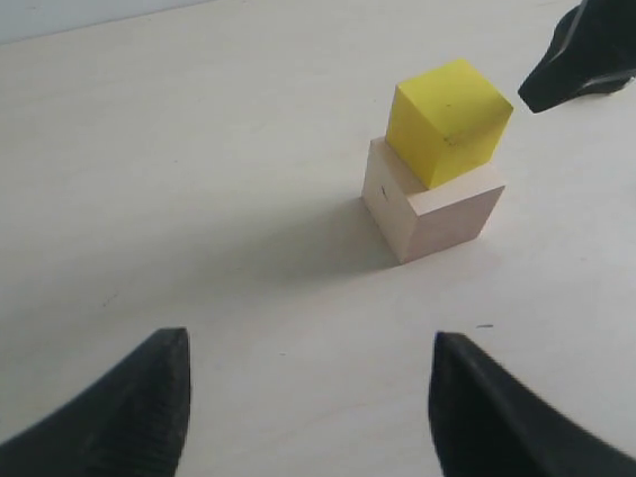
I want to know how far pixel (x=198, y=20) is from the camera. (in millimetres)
Estimated at 638 mm.

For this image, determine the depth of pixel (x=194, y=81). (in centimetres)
Its depth is about 58.6 cm.

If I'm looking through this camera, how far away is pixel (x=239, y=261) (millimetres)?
That's 473 mm.

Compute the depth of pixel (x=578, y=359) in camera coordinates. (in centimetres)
Roughly 43.7 cm from the viewpoint.

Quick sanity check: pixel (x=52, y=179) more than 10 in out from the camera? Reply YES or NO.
YES

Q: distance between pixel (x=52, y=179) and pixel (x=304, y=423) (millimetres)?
~320 mm

